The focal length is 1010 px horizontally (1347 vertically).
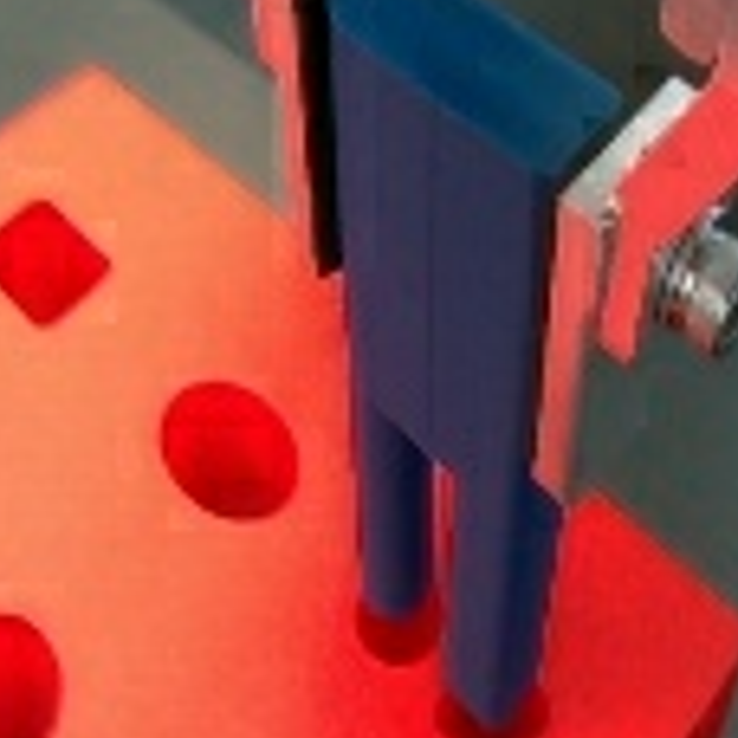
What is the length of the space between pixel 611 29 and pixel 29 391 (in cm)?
18.3

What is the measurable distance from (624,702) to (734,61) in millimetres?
118

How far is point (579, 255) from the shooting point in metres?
0.114

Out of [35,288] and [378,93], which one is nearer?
[378,93]

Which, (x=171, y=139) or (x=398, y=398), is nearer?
(x=398, y=398)

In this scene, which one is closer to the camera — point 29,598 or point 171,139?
point 29,598

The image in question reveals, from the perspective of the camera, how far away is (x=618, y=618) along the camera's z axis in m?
0.203

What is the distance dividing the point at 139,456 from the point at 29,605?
3.6cm

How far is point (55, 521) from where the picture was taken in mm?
226

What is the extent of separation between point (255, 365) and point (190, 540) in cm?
4.0

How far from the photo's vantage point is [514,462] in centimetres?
14.1

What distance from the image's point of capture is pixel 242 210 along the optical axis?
0.276 m

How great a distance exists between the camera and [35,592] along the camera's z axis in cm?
21.6

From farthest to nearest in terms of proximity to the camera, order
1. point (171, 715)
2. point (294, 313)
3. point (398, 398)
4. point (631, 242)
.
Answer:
point (294, 313) → point (171, 715) → point (398, 398) → point (631, 242)

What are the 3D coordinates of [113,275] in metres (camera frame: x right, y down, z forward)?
(-0.066, -0.018, 0.267)

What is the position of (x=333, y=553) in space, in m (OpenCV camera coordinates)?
(-0.008, 0.030, 0.216)

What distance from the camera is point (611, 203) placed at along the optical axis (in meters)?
0.111

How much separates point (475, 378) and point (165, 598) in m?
0.100

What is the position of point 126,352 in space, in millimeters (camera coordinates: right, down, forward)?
(-59, -2, 251)

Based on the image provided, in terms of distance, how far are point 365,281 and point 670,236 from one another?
53mm

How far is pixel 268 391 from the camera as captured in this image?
0.793 feet

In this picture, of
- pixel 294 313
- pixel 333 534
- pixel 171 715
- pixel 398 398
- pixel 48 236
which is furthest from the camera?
pixel 48 236

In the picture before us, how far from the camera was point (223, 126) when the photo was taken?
0.377 metres
